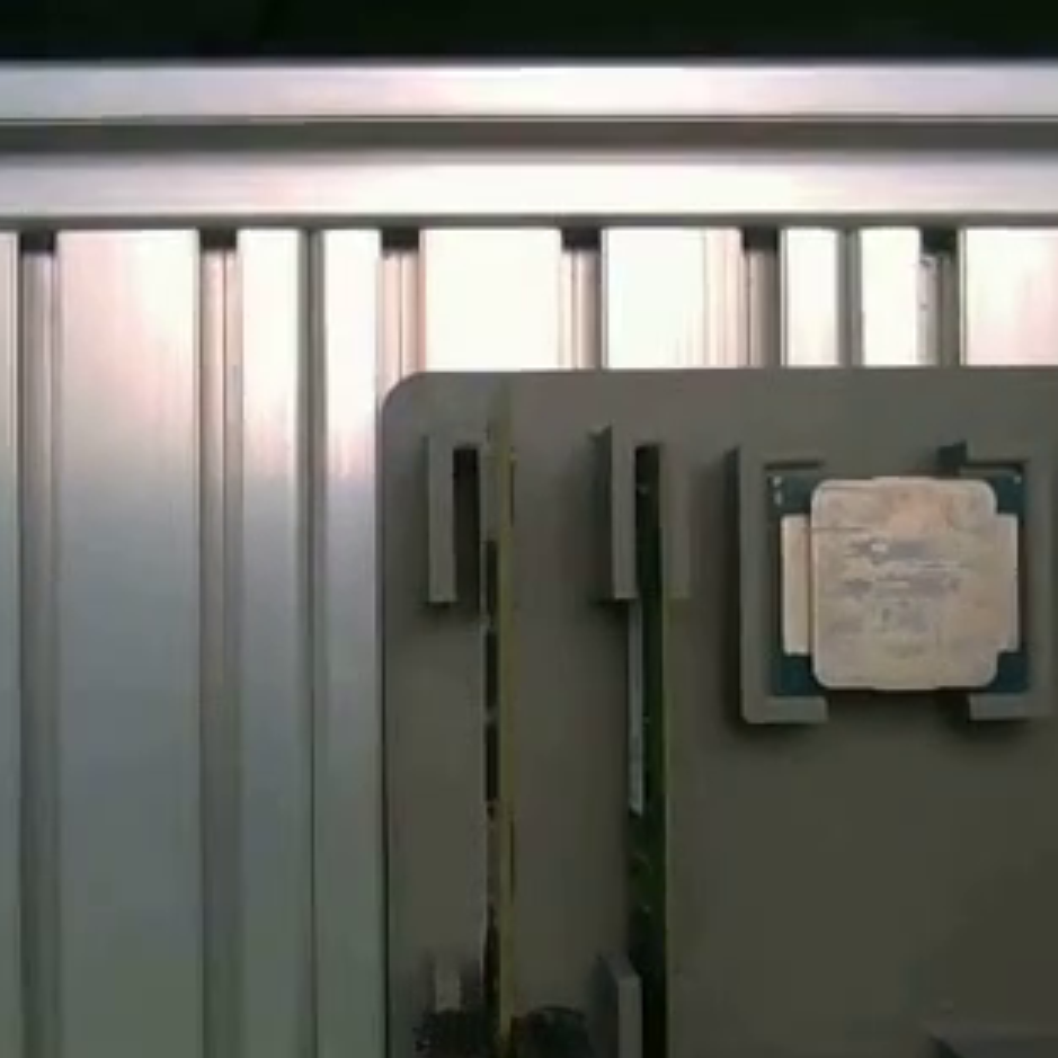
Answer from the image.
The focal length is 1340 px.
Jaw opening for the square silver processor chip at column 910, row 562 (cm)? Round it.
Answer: roughly 5 cm
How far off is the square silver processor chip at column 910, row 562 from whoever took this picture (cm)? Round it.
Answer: roughly 27 cm
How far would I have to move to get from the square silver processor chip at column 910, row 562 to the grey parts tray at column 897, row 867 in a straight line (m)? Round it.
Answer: roughly 0.07 m
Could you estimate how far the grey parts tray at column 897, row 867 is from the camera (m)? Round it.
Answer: roughly 0.28 m
